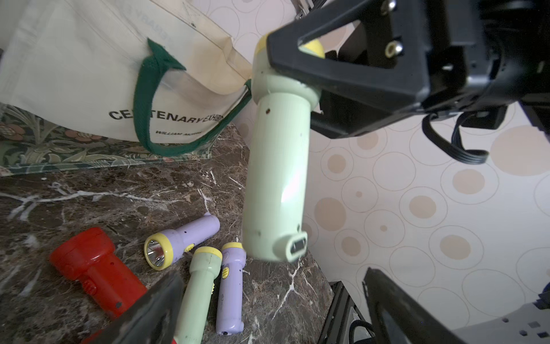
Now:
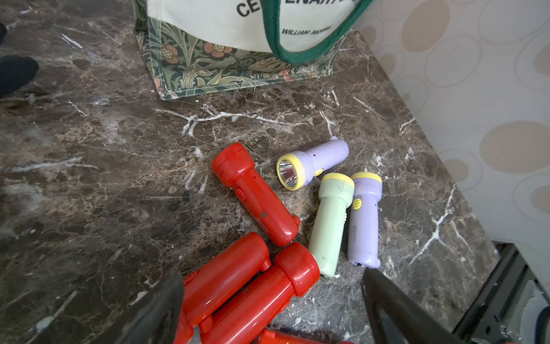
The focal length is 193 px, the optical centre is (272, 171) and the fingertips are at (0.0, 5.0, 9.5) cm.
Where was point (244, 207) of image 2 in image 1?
[93, 301]
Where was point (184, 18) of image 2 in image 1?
[44, 109]
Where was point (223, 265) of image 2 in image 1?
out of view
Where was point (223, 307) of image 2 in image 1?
out of view
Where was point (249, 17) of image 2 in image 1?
[122, 120]
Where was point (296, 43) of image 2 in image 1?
[171, 140]
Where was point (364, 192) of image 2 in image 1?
[231, 260]
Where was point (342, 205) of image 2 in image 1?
[210, 277]
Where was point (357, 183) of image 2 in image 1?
[225, 253]
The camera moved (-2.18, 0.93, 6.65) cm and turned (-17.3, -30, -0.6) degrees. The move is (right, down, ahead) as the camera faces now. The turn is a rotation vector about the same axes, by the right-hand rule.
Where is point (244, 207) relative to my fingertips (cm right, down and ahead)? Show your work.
Match in image 1: (93, 301)
Lens distortion: small
With the camera's turn undone = (93, 301) rotated by (17.3, 30, 0.6) degrees = (237, 208)
Parallax in x = 237 - 244 = -7 px, too small to triangulate
Depth by eye: about 24.0 cm
Right of the camera: about -3.5 cm
Down from the camera: about 4.2 cm
From the fingertips = (right, down, depth) - fingertips = (-3.5, 4.2, 24.0) - (0.0, 5.0, 9.5) = (-3.5, -0.8, 14.5) cm
Between the fingers? no
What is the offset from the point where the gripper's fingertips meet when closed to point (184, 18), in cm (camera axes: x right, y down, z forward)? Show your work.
Match in image 1: (44, 109)
Lens distortion: small, but non-square pixels can throw off triangulation
Depth by eye: about 18.9 cm
Right of the camera: about -8.6 cm
Down from the camera: about -14.1 cm
From the fingertips = (right, down, depth) - fingertips = (-8.6, -14.1, 18.9) - (0.0, 5.0, 9.5) = (-8.6, -19.1, 9.4) cm
Between the fingers? no
